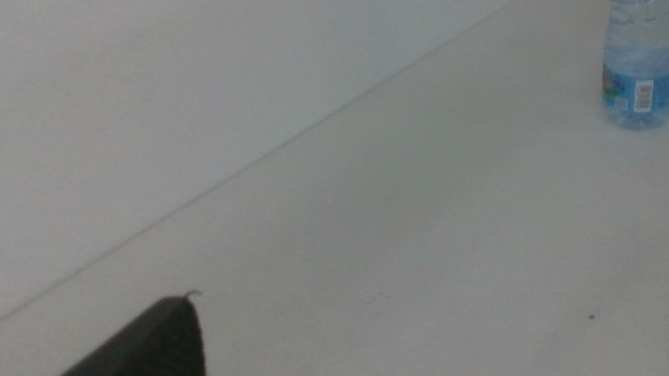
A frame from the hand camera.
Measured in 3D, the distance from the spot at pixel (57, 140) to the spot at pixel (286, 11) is 22 cm.
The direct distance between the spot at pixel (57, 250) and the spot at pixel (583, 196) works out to 43 cm.
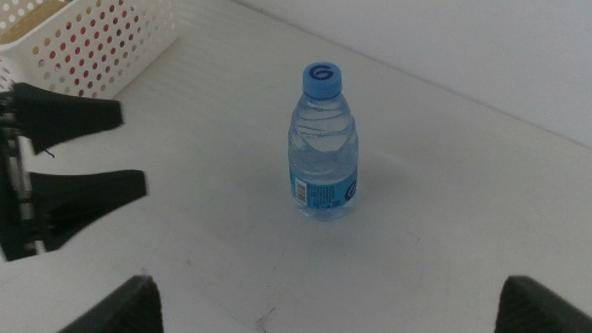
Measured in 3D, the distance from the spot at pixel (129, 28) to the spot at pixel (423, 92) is 36 cm.
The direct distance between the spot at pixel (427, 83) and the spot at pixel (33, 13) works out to 51 cm.
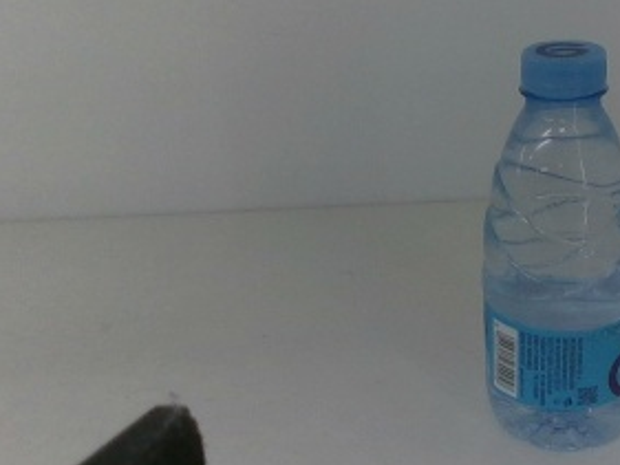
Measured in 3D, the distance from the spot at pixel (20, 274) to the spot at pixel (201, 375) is 17 cm.
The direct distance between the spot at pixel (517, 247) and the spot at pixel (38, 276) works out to 32 cm.
